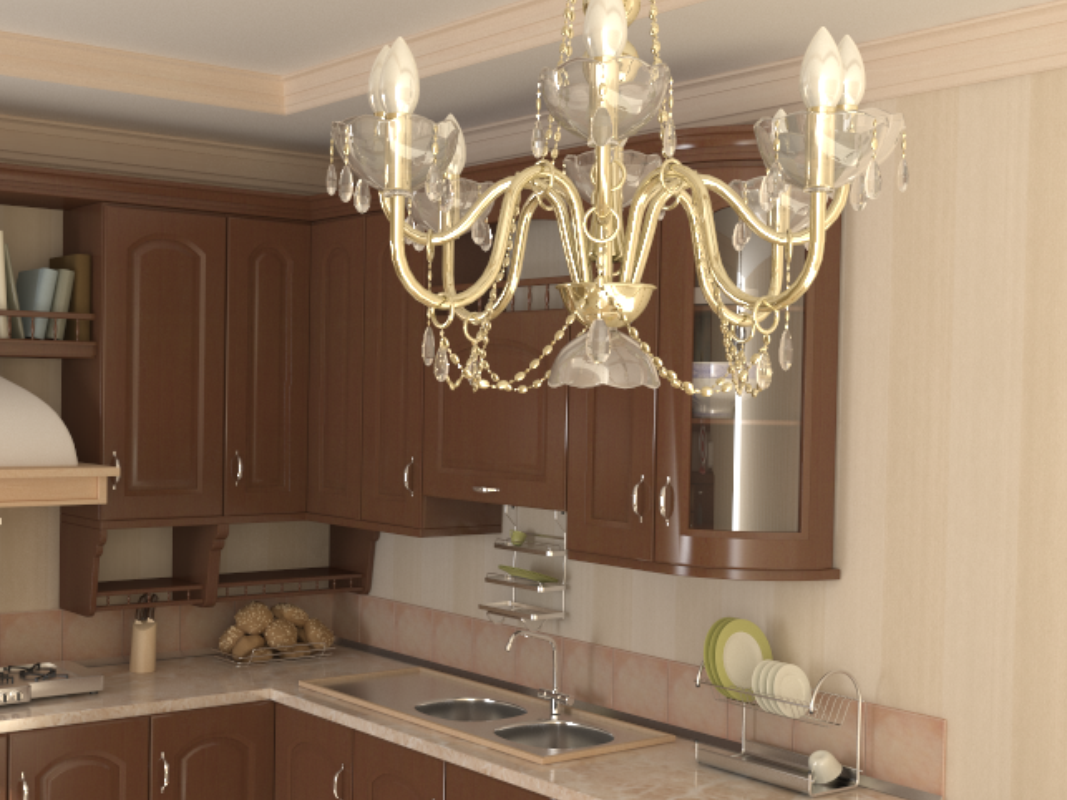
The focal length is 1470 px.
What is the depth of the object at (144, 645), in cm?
454.9
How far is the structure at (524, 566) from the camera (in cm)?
419.4
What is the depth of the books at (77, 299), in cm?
437.9
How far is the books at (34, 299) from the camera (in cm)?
431.7
